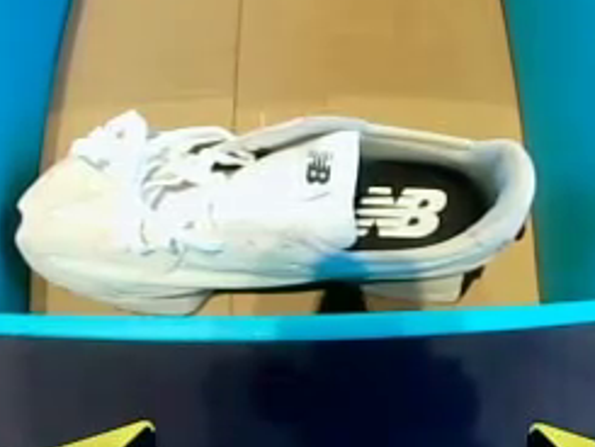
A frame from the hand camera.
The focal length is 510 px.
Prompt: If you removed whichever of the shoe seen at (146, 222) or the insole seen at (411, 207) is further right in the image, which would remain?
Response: the shoe

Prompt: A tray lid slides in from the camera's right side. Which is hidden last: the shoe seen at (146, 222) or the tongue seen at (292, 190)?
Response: the shoe

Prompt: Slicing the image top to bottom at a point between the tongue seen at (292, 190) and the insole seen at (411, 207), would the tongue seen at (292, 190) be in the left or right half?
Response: left

